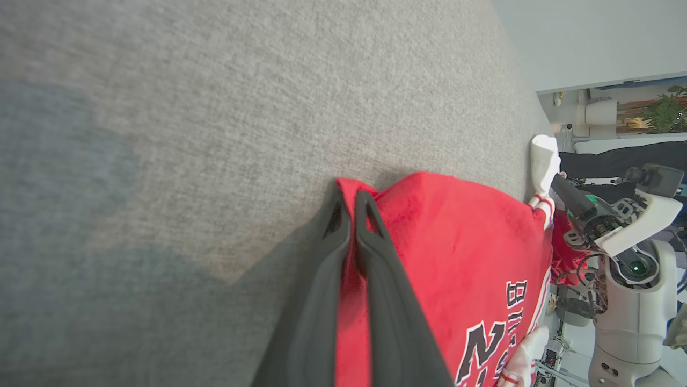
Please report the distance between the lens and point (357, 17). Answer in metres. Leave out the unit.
0.090

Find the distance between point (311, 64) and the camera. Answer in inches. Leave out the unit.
3.1

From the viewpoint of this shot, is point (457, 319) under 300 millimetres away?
Yes

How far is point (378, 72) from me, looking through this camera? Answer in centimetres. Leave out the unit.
9.8

